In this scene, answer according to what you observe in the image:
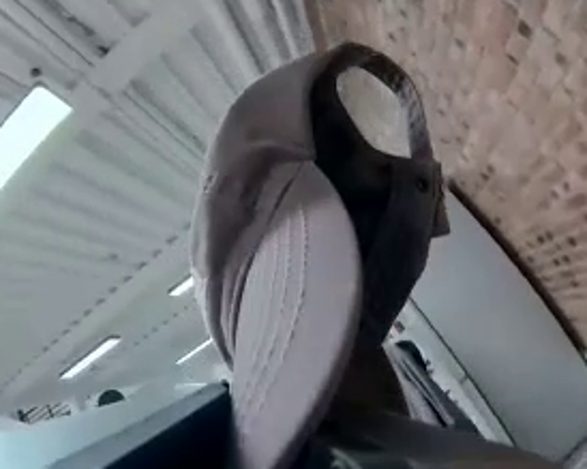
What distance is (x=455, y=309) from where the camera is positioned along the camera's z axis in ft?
4.759

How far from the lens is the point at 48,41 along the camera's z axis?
1151mm

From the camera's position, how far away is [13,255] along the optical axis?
1.987 m

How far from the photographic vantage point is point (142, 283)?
10.672 ft

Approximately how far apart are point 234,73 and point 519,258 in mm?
2072

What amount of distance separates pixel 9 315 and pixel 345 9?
372.9cm

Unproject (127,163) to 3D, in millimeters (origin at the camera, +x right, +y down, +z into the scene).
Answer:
(-1202, -514, 2122)

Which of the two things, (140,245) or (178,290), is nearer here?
(140,245)

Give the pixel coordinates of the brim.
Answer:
(288, 307)

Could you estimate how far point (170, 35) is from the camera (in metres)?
1.425

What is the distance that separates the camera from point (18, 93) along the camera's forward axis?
121.9 cm

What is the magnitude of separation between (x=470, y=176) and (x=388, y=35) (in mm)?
730

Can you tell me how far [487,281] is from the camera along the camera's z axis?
1.447m

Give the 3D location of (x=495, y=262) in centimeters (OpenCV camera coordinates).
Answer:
(96.5, 13.8, 145.7)

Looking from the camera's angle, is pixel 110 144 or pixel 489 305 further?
pixel 110 144

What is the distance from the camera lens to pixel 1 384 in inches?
128.12

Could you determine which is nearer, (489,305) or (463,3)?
(463,3)

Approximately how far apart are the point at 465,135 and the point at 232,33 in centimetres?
118.8
